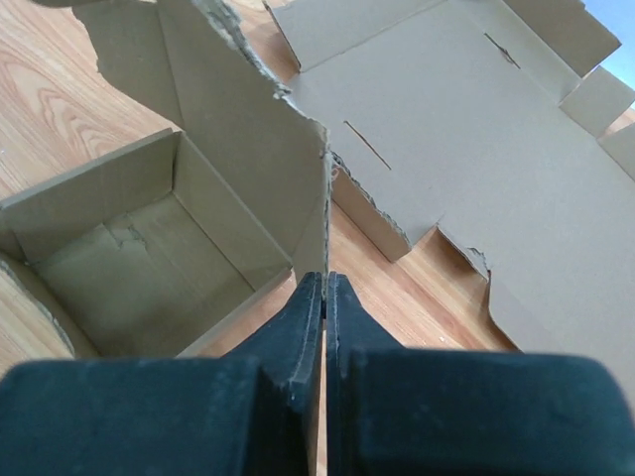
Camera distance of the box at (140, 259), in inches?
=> about 10.9 inches
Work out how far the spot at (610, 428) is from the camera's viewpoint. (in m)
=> about 0.030 meters
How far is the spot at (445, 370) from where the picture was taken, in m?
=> about 0.033 meters
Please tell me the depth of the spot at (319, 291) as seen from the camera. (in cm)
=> about 12.5 centimeters
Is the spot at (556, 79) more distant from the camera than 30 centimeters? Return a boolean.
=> true
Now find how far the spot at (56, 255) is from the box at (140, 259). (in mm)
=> about 48 millimeters
